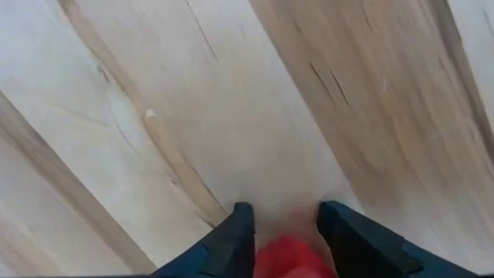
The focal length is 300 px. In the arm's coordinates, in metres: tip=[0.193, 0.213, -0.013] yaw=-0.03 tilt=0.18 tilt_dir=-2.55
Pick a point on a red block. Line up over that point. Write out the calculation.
Red block: at (290, 273)
Going straight down, the gripper lands at: (297, 215)
Gap right in the image ≈ -0.001 m
Gap up in the image ≈ -0.005 m
Image right, in the arm's axes = (cos(yaw), sin(yaw)) = (cos(-0.03), sin(-0.03)) = (1.000, -0.030)
Image up, in the arm's axes = (-sin(yaw), cos(yaw)) = (0.030, 1.000)
Move = gap right × image right + gap up × image up = -0.001 × (1.000, -0.030) + (-0.005) × (0.030, 1.000) = (-0.001, -0.005) m
New position = tip + move = (0.193, 0.213) + (-0.001, -0.005) = (0.192, 0.208) m
Length of the move = √((-0.001)² + (-0.005)²) = 0.005 m
Already lined up (within 0.02 m)? 0.005 < 0.02, so yes
